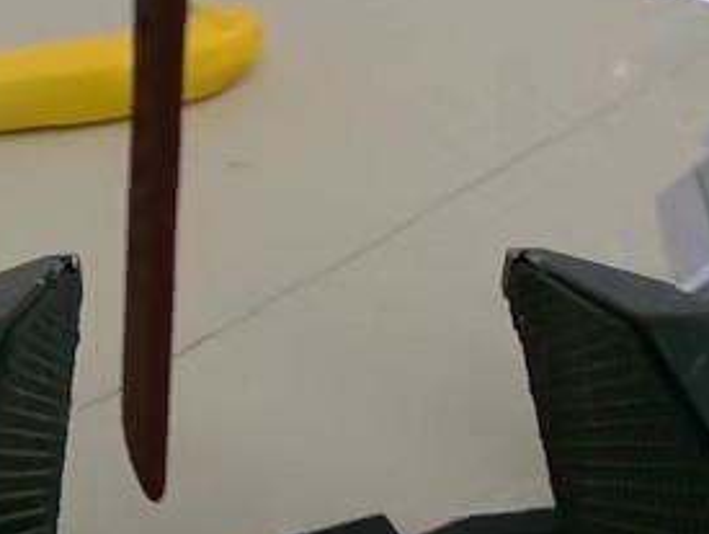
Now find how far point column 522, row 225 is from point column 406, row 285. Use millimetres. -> 64
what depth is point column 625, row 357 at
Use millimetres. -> 79
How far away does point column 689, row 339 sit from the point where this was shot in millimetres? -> 77
